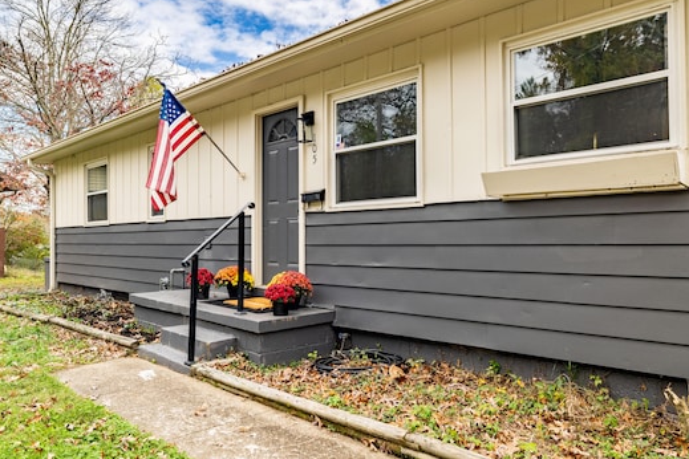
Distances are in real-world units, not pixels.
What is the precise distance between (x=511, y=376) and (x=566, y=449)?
1.11 m

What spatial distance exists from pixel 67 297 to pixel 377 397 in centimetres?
774

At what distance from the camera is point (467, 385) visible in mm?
3813

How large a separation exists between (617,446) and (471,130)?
7.72 feet

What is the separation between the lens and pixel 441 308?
4.19 metres

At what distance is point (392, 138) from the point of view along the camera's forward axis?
4621 millimetres

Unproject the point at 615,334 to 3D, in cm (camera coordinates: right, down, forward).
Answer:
(175, 68, 333)

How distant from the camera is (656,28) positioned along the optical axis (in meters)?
3.21

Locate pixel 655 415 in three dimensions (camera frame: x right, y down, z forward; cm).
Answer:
(189, 114, 315)

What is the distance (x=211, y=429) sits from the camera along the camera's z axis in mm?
3157

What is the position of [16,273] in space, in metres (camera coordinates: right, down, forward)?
(-9.95, 1.35, 15.02)

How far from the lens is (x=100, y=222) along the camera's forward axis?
9.05 meters

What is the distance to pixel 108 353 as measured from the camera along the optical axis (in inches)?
200

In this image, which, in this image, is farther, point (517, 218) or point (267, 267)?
point (267, 267)

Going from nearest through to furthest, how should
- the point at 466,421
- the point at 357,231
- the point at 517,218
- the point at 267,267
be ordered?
the point at 466,421
the point at 517,218
the point at 357,231
the point at 267,267

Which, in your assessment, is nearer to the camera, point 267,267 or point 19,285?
point 267,267

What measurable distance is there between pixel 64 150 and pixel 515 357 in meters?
8.95

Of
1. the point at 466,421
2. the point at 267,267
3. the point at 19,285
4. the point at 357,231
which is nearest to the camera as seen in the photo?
the point at 466,421

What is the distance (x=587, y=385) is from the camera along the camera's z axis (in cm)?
350

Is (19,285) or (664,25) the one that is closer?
(664,25)

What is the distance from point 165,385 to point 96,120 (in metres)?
14.4

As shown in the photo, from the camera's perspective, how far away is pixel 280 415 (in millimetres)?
3408

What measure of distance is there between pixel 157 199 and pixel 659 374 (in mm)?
5125
